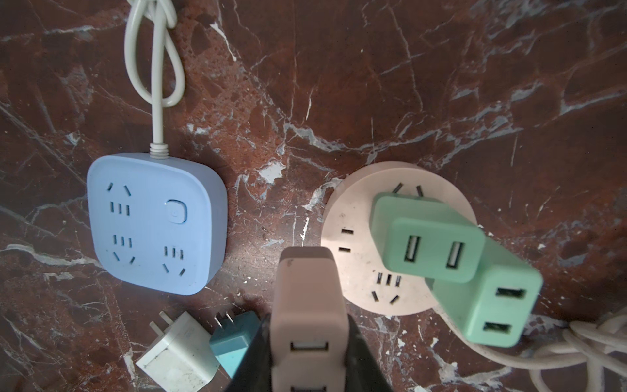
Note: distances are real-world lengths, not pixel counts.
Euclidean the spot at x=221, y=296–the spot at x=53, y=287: 19.0 centimeters
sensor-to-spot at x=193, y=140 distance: 17.5 centimeters
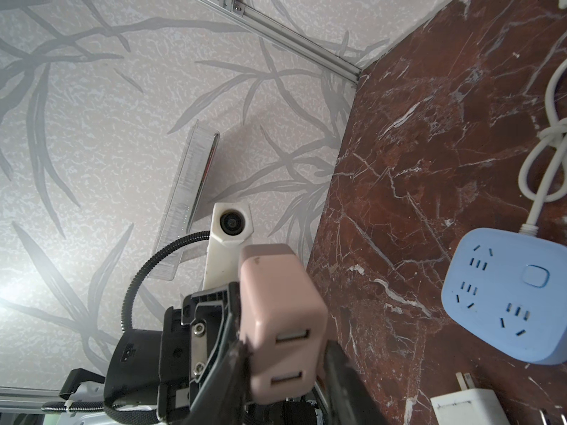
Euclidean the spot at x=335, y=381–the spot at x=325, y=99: 77.0 centimeters
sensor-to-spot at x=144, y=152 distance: 61.2 centimeters
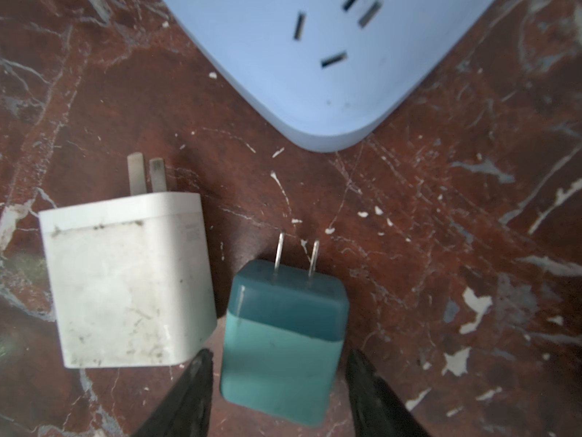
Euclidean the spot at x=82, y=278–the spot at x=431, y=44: 13.0 centimeters
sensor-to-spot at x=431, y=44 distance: 6.9 centimeters
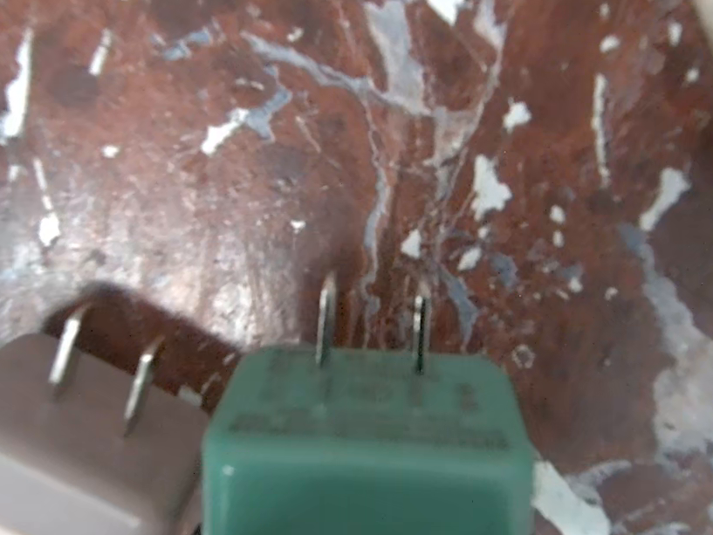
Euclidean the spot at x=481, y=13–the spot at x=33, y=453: 9.3 centimeters
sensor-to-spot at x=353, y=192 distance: 10.0 centimeters
